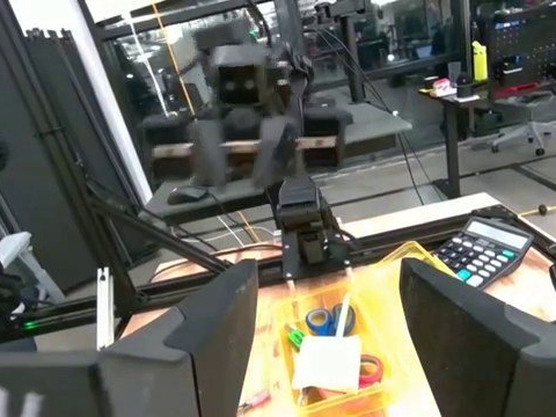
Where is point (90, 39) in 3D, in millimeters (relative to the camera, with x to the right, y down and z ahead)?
(-1547, -1398, 3164)

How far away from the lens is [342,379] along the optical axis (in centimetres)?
41.7

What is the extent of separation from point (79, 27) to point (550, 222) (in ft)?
12.19

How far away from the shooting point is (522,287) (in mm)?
524

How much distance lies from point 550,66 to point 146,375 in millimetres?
2589

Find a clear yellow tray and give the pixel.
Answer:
(393, 299)

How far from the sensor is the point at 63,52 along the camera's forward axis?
2874 millimetres

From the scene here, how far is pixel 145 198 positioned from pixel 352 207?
6.021 feet

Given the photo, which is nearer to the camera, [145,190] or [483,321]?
[483,321]

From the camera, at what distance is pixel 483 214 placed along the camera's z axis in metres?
0.69

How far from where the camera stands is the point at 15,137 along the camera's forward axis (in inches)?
100.61

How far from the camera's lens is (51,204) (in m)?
2.66

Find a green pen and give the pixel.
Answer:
[297,339]

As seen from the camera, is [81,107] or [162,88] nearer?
[81,107]

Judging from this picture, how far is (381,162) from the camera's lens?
3.67 m

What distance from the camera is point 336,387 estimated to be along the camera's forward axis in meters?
0.41

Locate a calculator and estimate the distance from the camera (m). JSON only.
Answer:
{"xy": [482, 248], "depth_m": 0.589}

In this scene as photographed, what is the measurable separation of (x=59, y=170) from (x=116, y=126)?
2.91 m

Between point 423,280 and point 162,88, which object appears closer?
point 423,280

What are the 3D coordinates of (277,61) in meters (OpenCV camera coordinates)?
(0.000, -0.134, 0.343)
